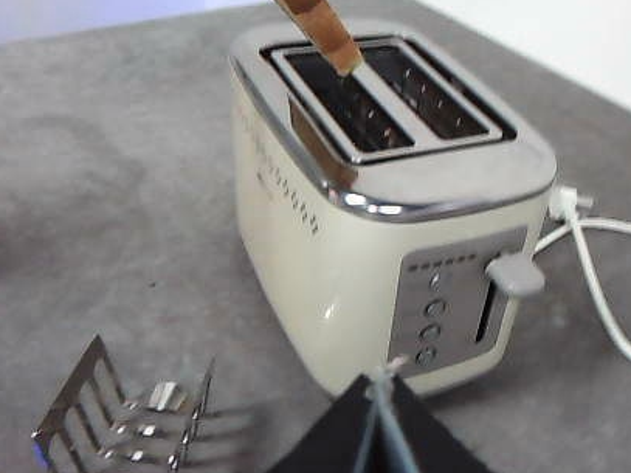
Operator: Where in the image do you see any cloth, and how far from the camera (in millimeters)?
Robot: I can't find the cloth in this picture.
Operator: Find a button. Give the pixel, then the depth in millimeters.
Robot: (517, 273), 384mm
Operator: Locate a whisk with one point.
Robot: I'd need a view that shows the whisk, and this one doesn't.
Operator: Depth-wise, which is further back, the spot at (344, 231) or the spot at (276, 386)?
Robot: The spot at (276, 386) is farther.
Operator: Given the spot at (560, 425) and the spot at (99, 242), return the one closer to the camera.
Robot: The spot at (560, 425) is closer to the camera.
